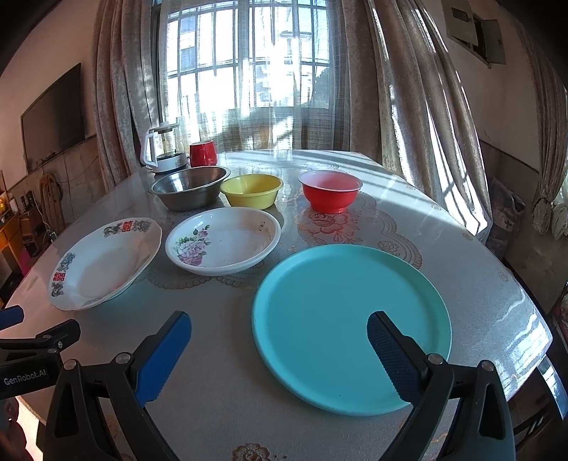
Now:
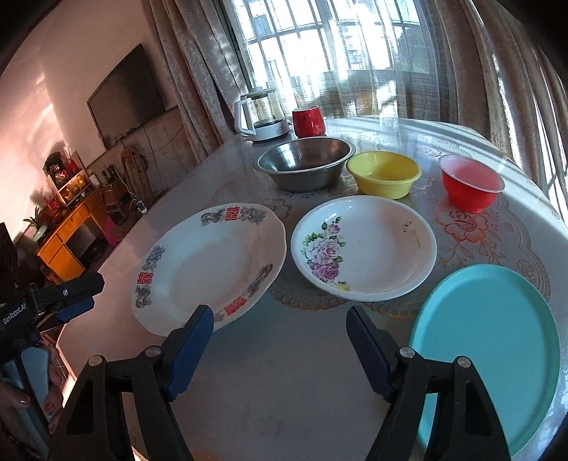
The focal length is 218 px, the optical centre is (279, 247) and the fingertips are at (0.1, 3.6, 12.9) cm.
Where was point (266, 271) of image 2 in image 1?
[144, 260]
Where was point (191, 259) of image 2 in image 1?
[94, 263]
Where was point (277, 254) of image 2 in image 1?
[153, 248]
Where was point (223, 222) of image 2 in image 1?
[120, 233]
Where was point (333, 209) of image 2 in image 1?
[203, 218]
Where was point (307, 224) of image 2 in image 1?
[180, 230]
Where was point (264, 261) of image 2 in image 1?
[145, 255]
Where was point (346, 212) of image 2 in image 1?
[213, 221]
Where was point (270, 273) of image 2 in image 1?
[146, 260]
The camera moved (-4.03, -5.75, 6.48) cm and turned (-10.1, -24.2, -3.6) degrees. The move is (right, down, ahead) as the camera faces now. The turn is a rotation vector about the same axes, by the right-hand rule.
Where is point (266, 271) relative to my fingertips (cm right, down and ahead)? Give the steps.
Same point in image 1: (144, 260)
Lens distortion: noticeable, but triangulation still works here
Without the rotation = (144, 260) rotated by (10.1, 24.2, 3.6) degrees = (250, 217)
Disparity in y = 217 − 271 = -54 px
Pixels from centre = 217 − 247 = -30 px
Depth = (focal length × move down − pixels from centre × move ahead) / disparity = (218 × (-5.75) − (-30) × 6.48) / (-54) = (-1253.5 − (-194.4)) / (-54) = -1059.1 / (-54) = 19.6 cm
Right of the camera = (x − centre x) × depth / focal length = (266 − 279) × 19.6 / 218 = -1.2 cm
Down from the camera = (y − centre y) × depth / focal length = (271 − 247) × 19.6 / 218 = 2.2 cm
Offset = (right, down, depth) − fingertips = (-1.2, 2.2, 19.6) − (0.1, 3.6, 12.9) = (-1.3, -1.4, 6.7) cm
Between the fingers? no
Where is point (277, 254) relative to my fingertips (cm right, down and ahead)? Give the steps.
Same point in image 1: (153, 248)
Lens distortion: noticeable, but triangulation still works here
Without the rotation = (153, 248) rotated by (10.1, 24.2, 3.6) degrees = (257, 207)
Disparity in y = 207 − 254 = -47 px
Pixels from centre = 207 − 247 = -40 px
Depth = (focal length × move down − pixels from centre × move ahead) / disparity = (218 × (-5.75) − (-40) × 6.48) / (-47) = (-1253.5 − (-259.2)) / (-47) = -994.3 / (-47) = 21.2 cm
Right of the camera = (x − centre x) × depth / focal length = (277 − 279) × 21.2 / 218 = -0.2 cm
Down from the camera = (y − centre y) × depth / focal length = (254 − 247) × 21.2 / 218 = 0.7 cm
Offset = (right, down, depth) − fingertips = (-0.2, 0.7, 21.2) − (0.1, 3.6, 12.9) = (-0.3, -2.9, 8.3) cm
Between the fingers? no
